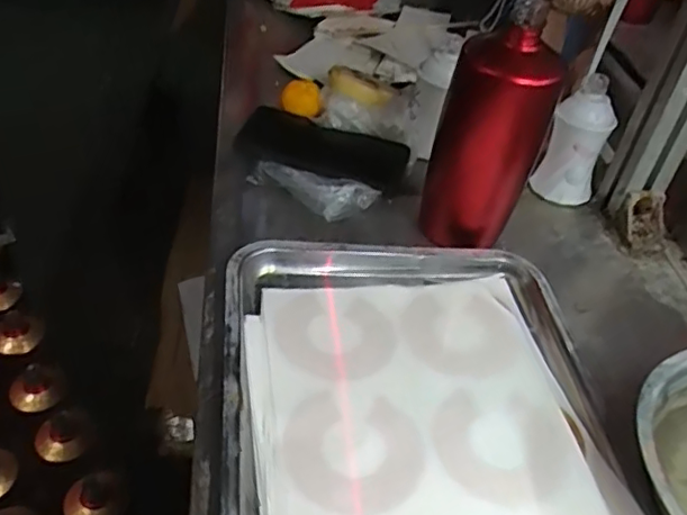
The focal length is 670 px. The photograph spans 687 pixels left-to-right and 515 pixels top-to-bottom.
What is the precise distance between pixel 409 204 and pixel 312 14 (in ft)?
1.245

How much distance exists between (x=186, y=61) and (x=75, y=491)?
84.8 cm

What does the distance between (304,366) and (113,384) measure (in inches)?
23.24

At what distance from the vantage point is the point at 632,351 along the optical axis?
1.727ft

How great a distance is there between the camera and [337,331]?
18.87 inches

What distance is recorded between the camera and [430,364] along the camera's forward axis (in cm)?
46.5

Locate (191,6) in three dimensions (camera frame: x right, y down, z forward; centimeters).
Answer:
(-27.8, -46.0, 122.4)

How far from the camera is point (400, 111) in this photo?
68.1 cm

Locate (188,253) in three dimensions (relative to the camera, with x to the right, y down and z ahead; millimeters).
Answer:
(-285, -7, 1231)

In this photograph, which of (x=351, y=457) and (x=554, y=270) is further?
(x=554, y=270)

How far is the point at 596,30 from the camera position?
67.5 cm

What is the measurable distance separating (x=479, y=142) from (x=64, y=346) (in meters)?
0.736

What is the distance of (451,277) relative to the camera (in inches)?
21.55

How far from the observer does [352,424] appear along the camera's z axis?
42.4 cm

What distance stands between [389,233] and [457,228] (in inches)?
2.35

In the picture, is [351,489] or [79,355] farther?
[79,355]

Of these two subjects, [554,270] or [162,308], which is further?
[162,308]

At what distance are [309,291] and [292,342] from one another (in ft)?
0.186

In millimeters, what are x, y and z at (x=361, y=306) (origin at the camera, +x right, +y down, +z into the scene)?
(13, 37, 505)

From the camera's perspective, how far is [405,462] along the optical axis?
409 mm

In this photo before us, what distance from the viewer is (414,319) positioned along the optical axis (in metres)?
0.500

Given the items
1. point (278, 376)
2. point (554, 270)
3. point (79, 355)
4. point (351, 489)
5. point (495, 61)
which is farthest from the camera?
point (79, 355)

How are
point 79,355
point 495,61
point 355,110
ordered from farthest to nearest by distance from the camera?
point 79,355 → point 355,110 → point 495,61
